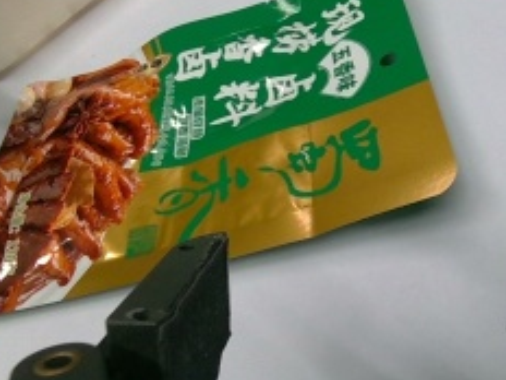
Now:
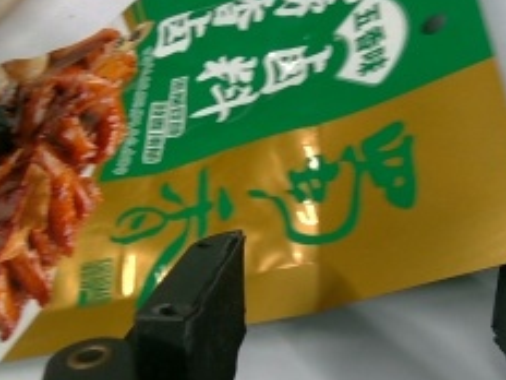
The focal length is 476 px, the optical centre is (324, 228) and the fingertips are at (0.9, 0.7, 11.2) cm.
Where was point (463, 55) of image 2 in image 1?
[409, 78]
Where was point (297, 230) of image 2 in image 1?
[297, 189]
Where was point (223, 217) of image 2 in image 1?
[240, 187]
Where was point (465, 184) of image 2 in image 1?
[413, 148]
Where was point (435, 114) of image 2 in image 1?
[391, 114]
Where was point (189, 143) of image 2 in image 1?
[210, 142]
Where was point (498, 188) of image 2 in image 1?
[430, 155]
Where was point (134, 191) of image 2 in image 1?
[169, 177]
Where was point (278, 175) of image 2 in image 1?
[280, 157]
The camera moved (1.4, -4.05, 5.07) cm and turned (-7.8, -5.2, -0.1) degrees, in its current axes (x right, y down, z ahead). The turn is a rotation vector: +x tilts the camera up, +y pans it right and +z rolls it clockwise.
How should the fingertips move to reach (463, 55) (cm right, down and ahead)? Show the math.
Same point in image 1: (409, 78)
Lens distortion: small
With the camera's turn undone = (409, 78) rotated by (7.8, 5.2, 0.1) degrees = (461, -1)
Disparity in y = -1 - 55 = -56 px
Pixels from centre = -1 - 228 = -229 px
Depth = (focal length * move down - pixels from centre * move ahead) / disparity = (476 * (-4.05) - (-229) * 5.07) / (-56) = (-1927.8 - (-1161.03)) / (-56) = -766.77 / (-56) = 13.7 cm
Right of the camera = (x - centre x) * depth / focal length = (463 - 324) * 13.7 / 476 = 4.0 cm
Down from the camera = (y - centre y) * depth / focal length = (55 - 228) * 13.7 / 476 = -5.0 cm
From the fingertips = (right, down, depth) - fingertips = (4.0, -5.0, 13.7) - (0.9, 0.7, 11.2) = (3.1, -5.7, 2.5) cm
If I closed now, would that point be between the fingertips? no
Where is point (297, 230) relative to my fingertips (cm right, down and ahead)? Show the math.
Same point in image 1: (297, 189)
Lens distortion: small
With the camera's turn undone = (297, 189) rotated by (7.8, 5.2, 0.1) degrees = (340, 123)
Disparity in y = 123 - 230 = -107 px
Pixels from centre = 123 - 228 = -105 px
Depth = (focal length * move down - pixels from centre * move ahead) / disparity = (476 * (-4.05) - (-105) * 5.07) / (-107) = (-1927.8 - (-532.35)) / (-107) = -1395.45 / (-107) = 13.0 cm
Right of the camera = (x - centre x) * depth / focal length = (297 - 324) * 13.0 / 476 = -0.7 cm
Down from the camera = (y - centre y) * depth / focal length = (230 - 228) * 13.0 / 476 = 0.1 cm
From the fingertips = (right, down, depth) - fingertips = (-0.7, 0.1, 13.0) - (0.9, 0.7, 11.2) = (-1.6, -0.6, 1.8) cm
If I closed now, would that point be between the fingertips? no
